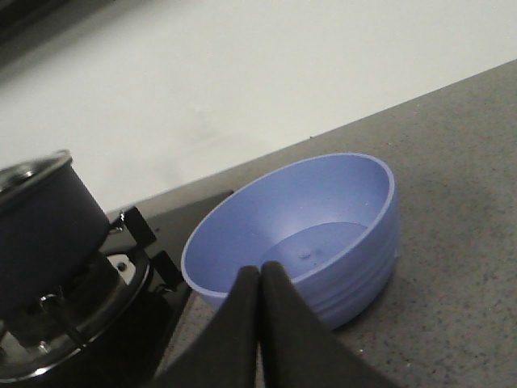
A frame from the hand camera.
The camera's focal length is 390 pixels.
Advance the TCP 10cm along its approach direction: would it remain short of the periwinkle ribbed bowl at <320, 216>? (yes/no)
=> Yes.
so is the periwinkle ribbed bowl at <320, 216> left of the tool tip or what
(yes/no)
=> No.
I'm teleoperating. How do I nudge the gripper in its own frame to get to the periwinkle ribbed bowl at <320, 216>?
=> Right 5.1cm, down 6.9cm, forward 20.0cm.
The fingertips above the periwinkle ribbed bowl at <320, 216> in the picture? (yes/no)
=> No.
